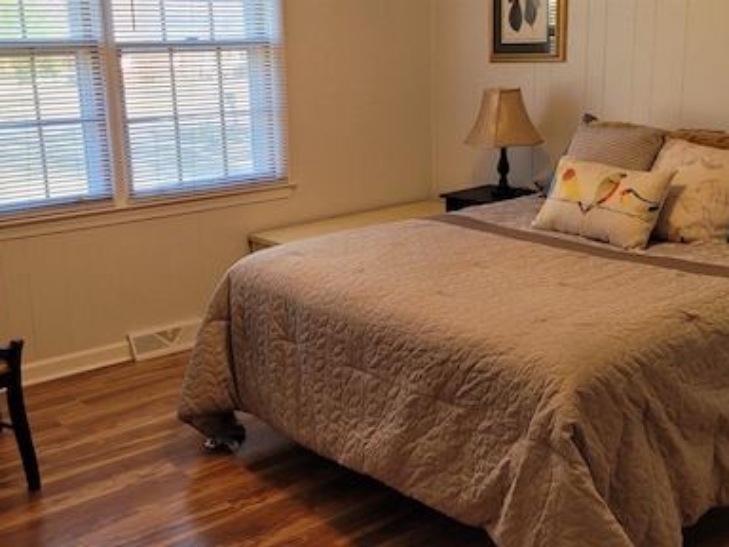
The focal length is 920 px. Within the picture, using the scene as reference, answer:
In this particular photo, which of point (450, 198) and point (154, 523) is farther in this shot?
point (450, 198)

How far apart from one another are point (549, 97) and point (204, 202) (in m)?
1.62

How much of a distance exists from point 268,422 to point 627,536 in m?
1.24

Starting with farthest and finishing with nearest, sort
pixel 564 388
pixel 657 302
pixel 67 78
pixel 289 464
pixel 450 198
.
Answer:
pixel 450 198
pixel 67 78
pixel 289 464
pixel 657 302
pixel 564 388

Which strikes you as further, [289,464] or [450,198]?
[450,198]

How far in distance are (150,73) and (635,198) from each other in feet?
6.74

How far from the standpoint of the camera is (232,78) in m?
4.07

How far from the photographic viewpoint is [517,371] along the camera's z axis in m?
2.00

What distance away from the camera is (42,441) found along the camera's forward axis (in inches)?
124

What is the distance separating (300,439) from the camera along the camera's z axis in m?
2.70

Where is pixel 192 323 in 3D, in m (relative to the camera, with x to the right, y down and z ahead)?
(-0.77, 0.22, 4.13)

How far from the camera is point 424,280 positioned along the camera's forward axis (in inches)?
101

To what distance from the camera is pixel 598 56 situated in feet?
12.8

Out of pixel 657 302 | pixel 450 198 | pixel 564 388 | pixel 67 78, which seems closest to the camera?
pixel 564 388

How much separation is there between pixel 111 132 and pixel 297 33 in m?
1.00

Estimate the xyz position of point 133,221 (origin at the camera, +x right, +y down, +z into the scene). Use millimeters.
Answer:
(-968, -219, 3892)

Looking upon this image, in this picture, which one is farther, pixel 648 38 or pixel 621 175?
pixel 648 38

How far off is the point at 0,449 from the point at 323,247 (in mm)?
1274

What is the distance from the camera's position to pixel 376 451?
94.4 inches

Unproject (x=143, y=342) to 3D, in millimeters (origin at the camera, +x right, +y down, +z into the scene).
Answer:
(-949, 297, 3975)

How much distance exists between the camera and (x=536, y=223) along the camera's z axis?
127 inches

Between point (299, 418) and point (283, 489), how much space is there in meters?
0.24

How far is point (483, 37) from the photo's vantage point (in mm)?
4405
